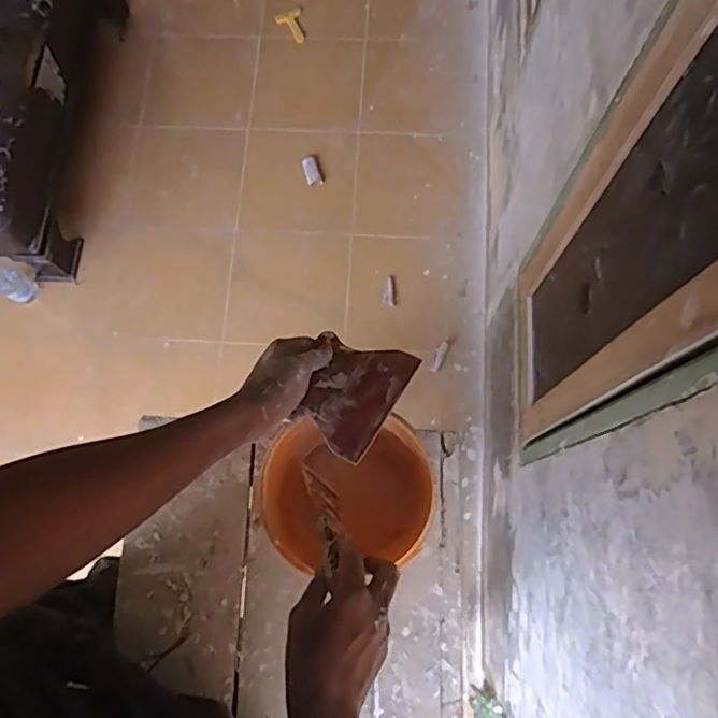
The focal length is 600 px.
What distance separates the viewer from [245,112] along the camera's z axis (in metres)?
2.078

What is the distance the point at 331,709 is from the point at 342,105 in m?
2.027

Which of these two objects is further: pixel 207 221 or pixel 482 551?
pixel 207 221

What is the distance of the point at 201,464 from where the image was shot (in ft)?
1.575

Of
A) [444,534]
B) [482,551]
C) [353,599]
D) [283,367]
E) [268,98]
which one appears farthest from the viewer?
[268,98]

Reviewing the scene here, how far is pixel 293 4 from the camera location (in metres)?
2.214

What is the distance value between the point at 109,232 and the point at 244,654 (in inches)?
65.30

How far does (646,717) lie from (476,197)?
1534mm

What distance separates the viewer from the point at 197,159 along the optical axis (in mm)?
2023

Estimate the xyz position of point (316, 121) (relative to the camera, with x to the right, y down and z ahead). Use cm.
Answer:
(-14.7, -82.0, 208.5)

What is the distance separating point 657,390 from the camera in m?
0.688

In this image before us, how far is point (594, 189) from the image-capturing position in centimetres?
91.8

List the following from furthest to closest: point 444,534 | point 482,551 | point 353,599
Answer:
point 482,551 → point 444,534 → point 353,599

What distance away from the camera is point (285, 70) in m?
2.139

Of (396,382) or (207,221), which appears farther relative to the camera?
(207,221)

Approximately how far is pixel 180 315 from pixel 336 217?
607 millimetres

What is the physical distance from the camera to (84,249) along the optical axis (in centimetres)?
196.2

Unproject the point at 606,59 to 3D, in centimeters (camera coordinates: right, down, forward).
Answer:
(37.4, -45.2, 90.9)

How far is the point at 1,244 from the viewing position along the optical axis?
66.59 inches

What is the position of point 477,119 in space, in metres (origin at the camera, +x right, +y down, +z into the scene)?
(0.404, -0.814, 2.051)

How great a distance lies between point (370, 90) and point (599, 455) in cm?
170.9

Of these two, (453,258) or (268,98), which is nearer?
(453,258)

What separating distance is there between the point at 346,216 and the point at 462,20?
2.791 feet
